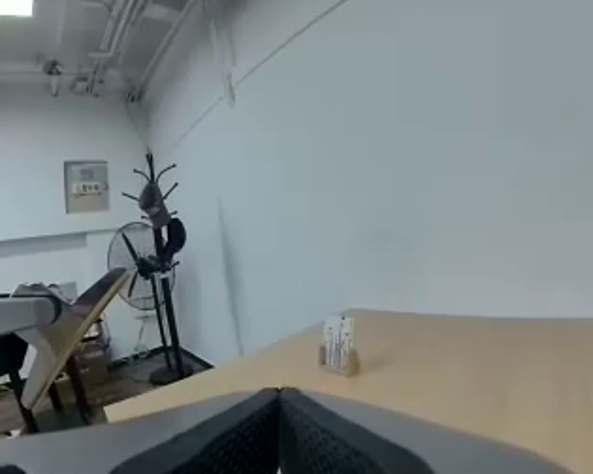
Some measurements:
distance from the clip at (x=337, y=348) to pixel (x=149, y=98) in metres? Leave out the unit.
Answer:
3.43
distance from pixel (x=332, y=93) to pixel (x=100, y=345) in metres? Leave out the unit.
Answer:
2.95
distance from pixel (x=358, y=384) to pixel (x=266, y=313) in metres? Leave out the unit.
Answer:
1.16
